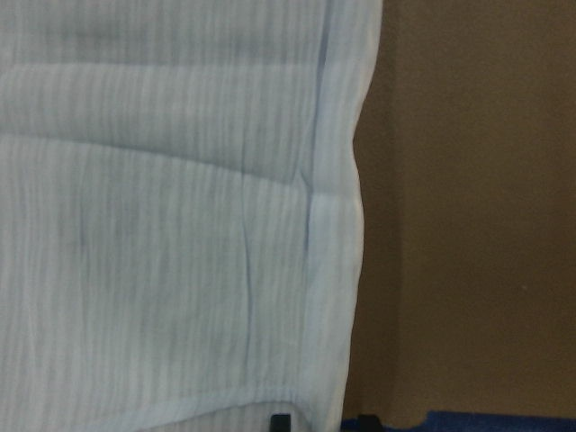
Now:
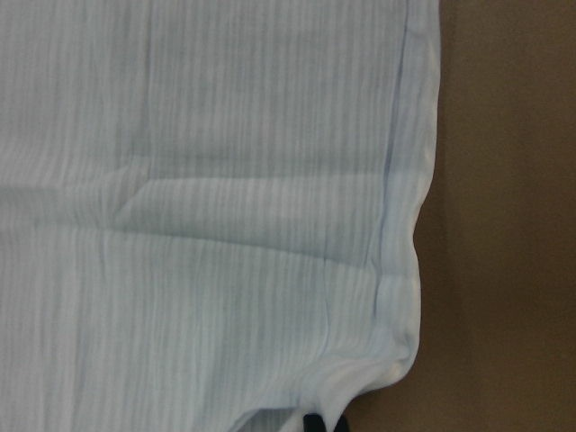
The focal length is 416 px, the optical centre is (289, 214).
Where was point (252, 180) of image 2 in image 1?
[150, 67]
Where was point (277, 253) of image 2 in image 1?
[183, 162]
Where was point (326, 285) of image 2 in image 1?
[243, 204]
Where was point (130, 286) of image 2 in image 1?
out of view
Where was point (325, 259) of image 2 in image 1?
[243, 172]
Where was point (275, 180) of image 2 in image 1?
[180, 68]
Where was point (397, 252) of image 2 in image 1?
[330, 163]
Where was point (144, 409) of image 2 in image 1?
[19, 354]
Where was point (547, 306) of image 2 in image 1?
[506, 233]
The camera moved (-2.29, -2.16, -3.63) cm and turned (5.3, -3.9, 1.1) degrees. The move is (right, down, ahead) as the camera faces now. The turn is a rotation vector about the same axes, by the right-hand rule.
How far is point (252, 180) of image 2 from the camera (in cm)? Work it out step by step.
In image 1: (150, 67)
Lens distortion: small
Without the rotation = (150, 67) rotated by (-5.3, 3.9, -1.1) degrees = (182, 114)
Shift in x = 182 − 252 = -70 px
Pixels from centre = 182 − 289 = -107 px
Depth = (focal length × move right − pixels from centre × move ahead) ÷ shift = (416 × (-2.29) − (-107) × (-3.63)) ÷ (-70) = (-952.64 − 388.41) ÷ (-70) = -1341.05 ÷ (-70) = 19.2 cm
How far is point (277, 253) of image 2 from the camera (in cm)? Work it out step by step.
In image 1: (183, 162)
Lens distortion: small
Without the rotation = (183, 162) rotated by (-5.3, 3.9, -1.1) degrees = (213, 203)
Shift in x = 213 − 277 = -64 px
Pixels from centre = 213 − 289 = -76 px
Depth = (focal length × move right − pixels from centre × move ahead) ÷ shift = (416 × (-2.29) − (-76) × (-3.63)) ÷ (-64) = (-952.64 − 275.88) ÷ (-64) = -1228.52 ÷ (-64) = 19.2 cm
